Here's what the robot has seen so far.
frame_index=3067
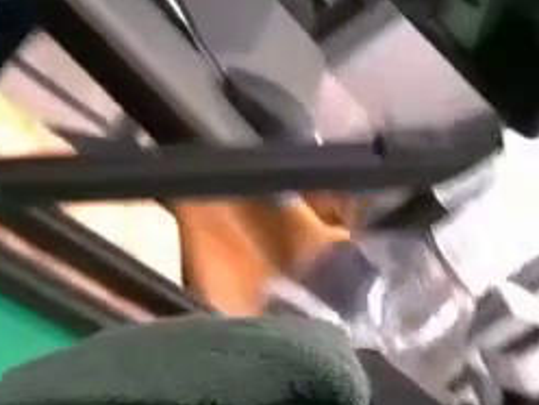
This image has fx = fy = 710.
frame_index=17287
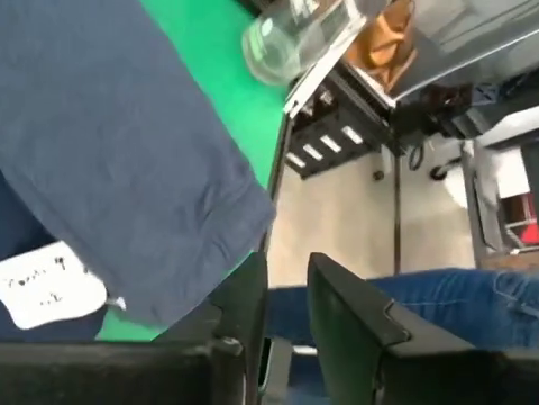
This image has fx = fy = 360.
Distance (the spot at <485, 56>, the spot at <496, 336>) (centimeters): 80.0
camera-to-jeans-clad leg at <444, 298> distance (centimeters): 73.1
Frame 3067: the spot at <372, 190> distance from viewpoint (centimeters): 35.0
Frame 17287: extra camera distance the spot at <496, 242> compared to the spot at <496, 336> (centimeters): 164.5
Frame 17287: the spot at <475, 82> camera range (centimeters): 56.5
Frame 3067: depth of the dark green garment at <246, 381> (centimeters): 8.8
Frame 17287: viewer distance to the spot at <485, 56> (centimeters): 107.2
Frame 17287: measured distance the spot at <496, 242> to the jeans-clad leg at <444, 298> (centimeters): 187.6
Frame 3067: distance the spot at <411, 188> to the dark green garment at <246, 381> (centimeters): 26.7
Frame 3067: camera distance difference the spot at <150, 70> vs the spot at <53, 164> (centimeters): 22.7
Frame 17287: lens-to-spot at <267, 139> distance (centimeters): 44.8
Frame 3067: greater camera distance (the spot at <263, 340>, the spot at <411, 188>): spot at <411, 188>
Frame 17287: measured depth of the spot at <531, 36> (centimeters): 102.6
